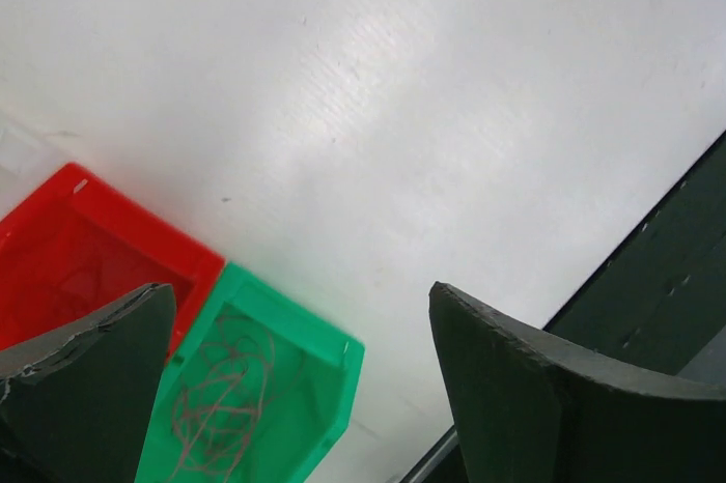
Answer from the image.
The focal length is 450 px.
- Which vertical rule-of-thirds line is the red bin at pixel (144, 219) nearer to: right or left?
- Left
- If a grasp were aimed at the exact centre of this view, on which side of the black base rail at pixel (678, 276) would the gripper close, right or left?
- Left
